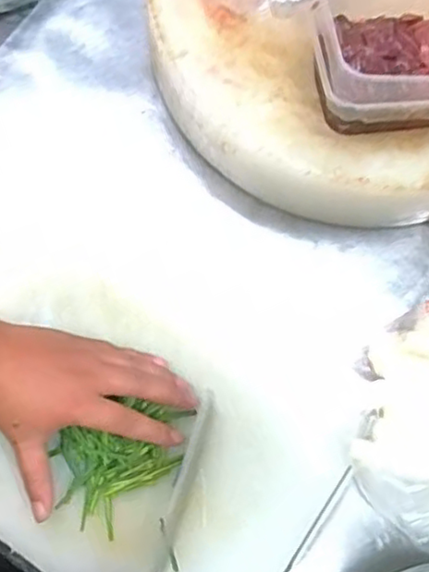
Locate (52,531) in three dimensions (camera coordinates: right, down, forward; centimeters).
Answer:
(-13.1, 19.9, 51.0)

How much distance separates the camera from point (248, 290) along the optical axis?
2.011 feet

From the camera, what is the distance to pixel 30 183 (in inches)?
24.19

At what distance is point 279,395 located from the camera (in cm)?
57.1

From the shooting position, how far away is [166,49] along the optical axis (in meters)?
0.58

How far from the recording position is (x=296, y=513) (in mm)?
530

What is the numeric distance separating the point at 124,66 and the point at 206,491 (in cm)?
41.8

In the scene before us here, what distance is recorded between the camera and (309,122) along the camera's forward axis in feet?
1.87

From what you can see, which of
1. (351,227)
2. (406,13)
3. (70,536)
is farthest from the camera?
(351,227)

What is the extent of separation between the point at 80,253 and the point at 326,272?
0.23 m

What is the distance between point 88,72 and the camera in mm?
658

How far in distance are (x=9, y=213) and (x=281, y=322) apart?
0.886 feet

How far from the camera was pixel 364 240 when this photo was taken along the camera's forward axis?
0.63 meters

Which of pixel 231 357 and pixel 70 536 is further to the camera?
pixel 231 357

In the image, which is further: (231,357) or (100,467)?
(231,357)

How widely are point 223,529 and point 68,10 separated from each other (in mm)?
523

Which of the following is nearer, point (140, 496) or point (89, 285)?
point (140, 496)

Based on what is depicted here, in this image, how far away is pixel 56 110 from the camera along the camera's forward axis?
645mm

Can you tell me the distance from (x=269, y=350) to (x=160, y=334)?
3.88 inches

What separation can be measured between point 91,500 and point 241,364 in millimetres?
174

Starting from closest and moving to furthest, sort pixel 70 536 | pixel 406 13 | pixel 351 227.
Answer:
1. pixel 70 536
2. pixel 406 13
3. pixel 351 227

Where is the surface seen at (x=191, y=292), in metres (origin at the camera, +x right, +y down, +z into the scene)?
(-0.021, 0.007, 0.599)

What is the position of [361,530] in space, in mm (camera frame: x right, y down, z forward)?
(121, 203, 539)
